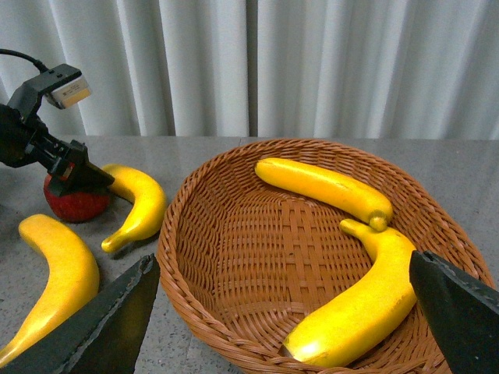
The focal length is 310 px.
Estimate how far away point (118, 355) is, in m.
0.076
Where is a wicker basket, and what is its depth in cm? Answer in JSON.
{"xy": [253, 253], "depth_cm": 32.1}
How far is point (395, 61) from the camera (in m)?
0.556
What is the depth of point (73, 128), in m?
0.671
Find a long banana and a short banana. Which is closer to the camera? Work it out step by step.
Long banana: at (338, 190), depth ≈ 35.9 cm
Short banana: at (72, 286), depth ≈ 25.1 cm
Depths: 25.1 < 35.9
Closer to the camera: short banana
